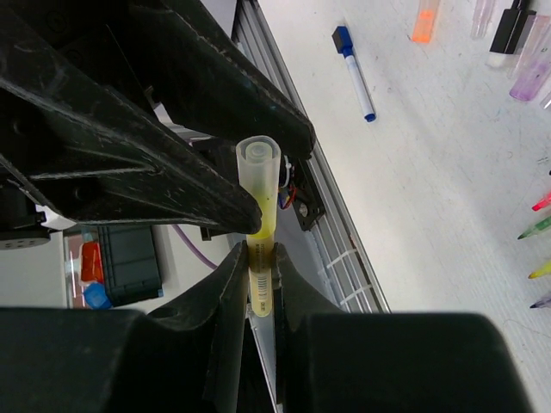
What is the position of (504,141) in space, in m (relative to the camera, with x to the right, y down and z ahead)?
(0.149, -0.046, 0.217)

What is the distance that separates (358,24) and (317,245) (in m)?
0.283

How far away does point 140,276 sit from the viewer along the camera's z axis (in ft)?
7.425

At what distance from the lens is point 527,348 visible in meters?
0.225

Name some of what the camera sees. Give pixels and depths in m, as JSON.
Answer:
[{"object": "orange cap", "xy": [426, 21], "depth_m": 0.250}, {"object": "yellow pen", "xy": [261, 284], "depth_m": 0.155}]

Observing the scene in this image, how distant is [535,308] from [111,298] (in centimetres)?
237.0

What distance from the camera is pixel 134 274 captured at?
226.0 cm

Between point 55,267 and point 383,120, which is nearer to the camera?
point 383,120

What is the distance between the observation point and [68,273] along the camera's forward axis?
2.418 metres

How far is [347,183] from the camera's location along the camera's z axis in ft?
1.285

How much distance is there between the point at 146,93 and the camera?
0.486ft

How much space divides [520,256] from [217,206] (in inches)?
8.53

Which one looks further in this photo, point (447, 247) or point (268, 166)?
point (447, 247)

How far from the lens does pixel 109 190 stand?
0.421 feet

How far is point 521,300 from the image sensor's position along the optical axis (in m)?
0.224

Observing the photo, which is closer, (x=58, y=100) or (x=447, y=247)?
(x=58, y=100)

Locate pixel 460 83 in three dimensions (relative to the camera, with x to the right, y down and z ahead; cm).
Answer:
(13.2, -9.1, 23.9)

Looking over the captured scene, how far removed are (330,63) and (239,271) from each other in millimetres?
340
